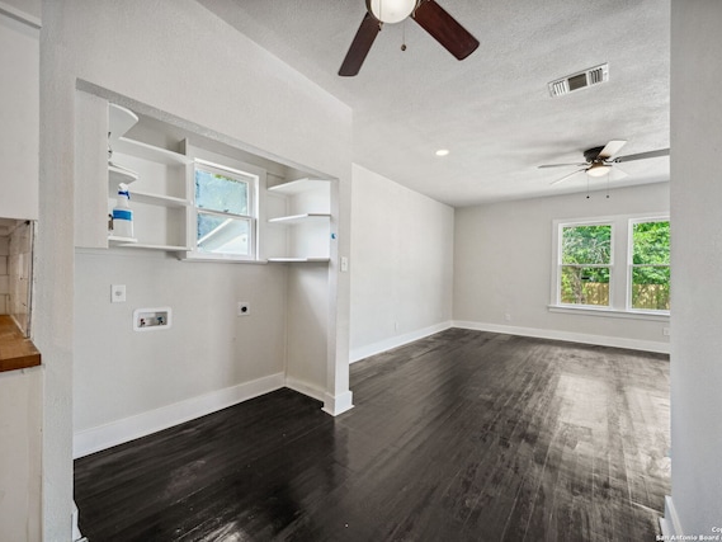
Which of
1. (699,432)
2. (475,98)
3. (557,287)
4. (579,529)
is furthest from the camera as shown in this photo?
(557,287)

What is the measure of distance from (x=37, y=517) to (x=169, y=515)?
0.74m

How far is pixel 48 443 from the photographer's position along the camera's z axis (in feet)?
3.94

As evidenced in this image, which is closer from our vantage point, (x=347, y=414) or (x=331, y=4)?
(x=331, y=4)

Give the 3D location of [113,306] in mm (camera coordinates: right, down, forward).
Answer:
(-1692, 242, 2061)

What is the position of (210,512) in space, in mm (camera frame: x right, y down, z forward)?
(-764, 1220, 1528)

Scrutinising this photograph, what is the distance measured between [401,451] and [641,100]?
333 centimetres

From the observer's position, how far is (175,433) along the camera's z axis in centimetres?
221

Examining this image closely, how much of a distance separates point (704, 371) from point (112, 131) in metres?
2.95

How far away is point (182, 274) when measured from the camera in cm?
239

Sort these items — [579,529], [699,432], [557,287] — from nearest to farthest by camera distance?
[699,432] < [579,529] < [557,287]

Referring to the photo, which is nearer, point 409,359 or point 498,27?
point 498,27

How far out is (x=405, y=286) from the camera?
17.1 feet

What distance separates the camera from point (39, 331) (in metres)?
1.17

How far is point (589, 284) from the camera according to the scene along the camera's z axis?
5.41 metres

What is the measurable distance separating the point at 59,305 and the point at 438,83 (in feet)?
8.49

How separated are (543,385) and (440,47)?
3408mm

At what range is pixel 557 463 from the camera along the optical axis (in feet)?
6.52

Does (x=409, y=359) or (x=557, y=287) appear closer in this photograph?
(x=409, y=359)

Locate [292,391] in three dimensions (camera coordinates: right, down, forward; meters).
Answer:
(-0.68, 1.20, 3.00)

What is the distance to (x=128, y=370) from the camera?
2126 mm

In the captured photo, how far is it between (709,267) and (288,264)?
2.86 meters

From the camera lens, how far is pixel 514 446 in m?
2.18
